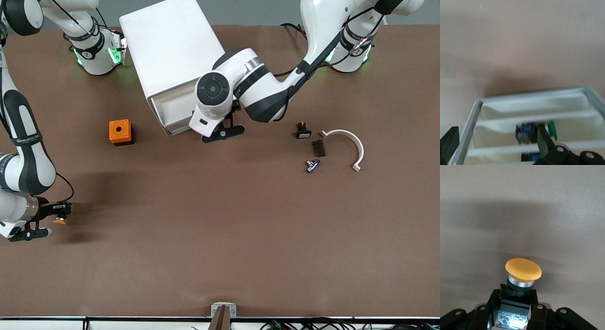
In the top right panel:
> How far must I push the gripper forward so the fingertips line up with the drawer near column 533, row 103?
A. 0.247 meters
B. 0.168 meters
B. 0.168 meters
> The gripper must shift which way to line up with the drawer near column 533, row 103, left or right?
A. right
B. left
A. right
